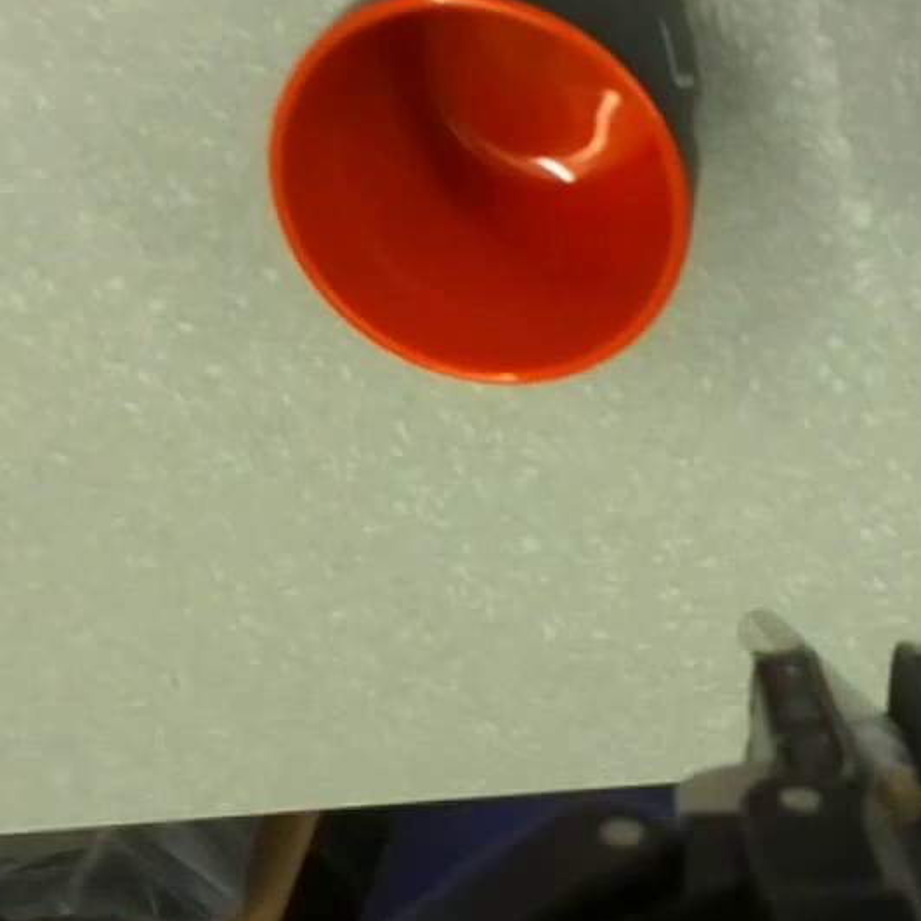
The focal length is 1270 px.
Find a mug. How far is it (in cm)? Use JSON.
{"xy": [483, 124], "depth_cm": 33.1}
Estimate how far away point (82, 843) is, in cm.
147.8
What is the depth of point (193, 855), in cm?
145.6
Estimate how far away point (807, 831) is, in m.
0.12
